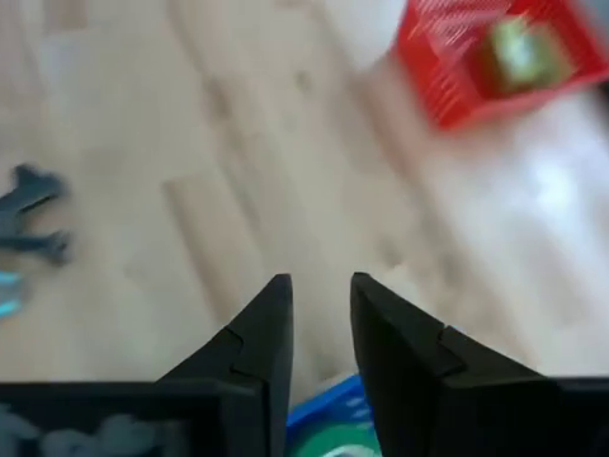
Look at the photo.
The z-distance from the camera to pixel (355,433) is 7.9 inches.
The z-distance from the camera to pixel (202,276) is 10.0 inches.
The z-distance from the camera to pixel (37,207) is 9.4 inches.
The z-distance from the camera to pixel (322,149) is 11.9 inches.
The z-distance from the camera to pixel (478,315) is 11.7 inches.
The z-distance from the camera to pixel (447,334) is 2.9 inches.
